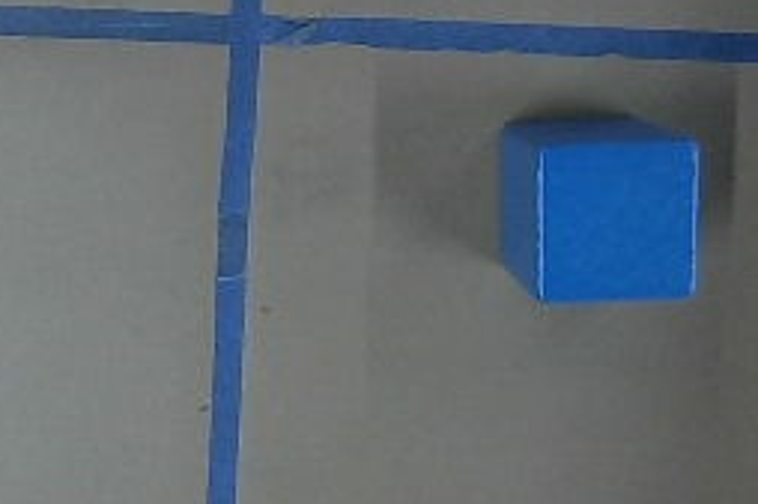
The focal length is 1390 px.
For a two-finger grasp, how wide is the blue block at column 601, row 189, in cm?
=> 5.9
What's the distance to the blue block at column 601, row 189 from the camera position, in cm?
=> 41.3
